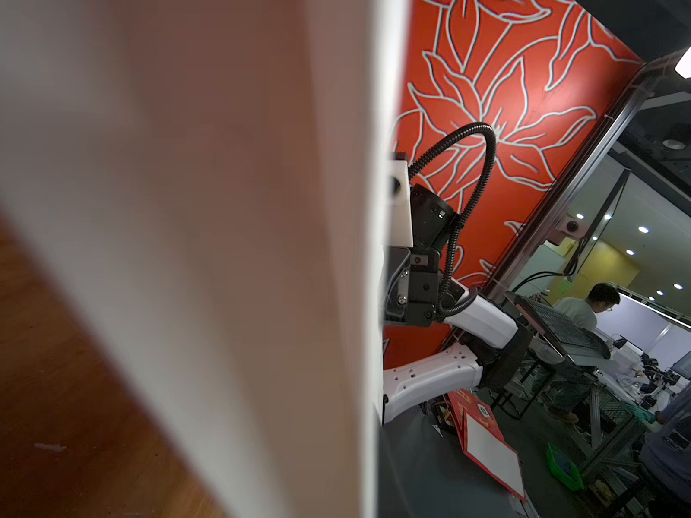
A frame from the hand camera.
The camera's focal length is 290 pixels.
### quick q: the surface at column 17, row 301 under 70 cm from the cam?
Yes.

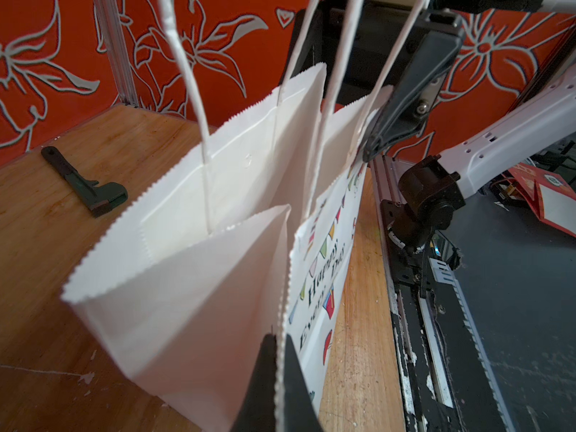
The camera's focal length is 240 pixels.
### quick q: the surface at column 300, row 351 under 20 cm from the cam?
Yes.

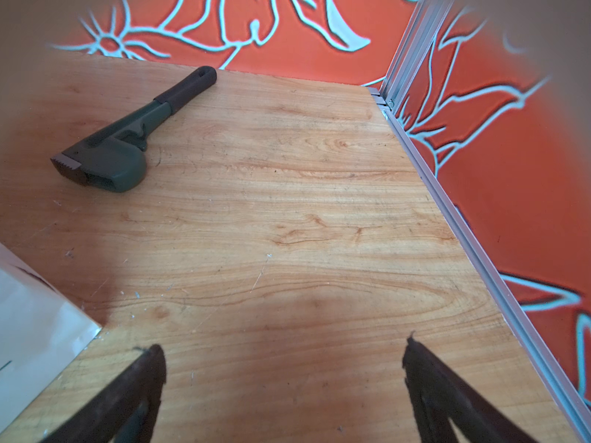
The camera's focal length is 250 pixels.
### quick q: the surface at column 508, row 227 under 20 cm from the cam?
No.

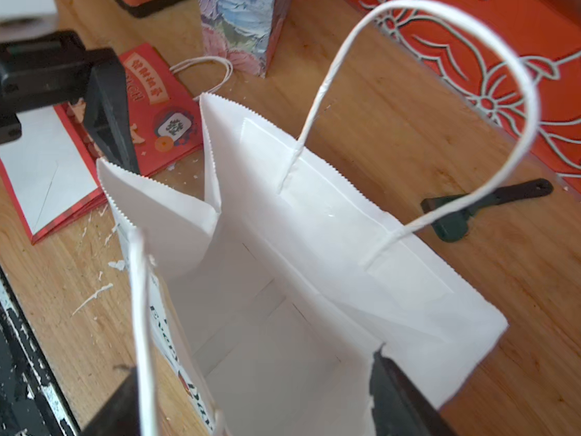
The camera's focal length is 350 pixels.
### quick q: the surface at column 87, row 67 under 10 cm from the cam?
No.

